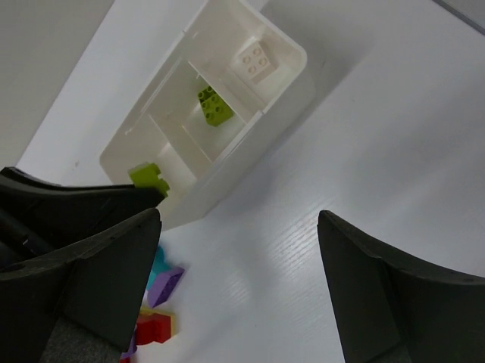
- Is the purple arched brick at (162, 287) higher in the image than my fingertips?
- No.
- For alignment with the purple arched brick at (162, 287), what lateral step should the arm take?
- About 11.5 cm left.
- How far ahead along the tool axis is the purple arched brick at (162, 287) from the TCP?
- Estimated 6.8 cm.
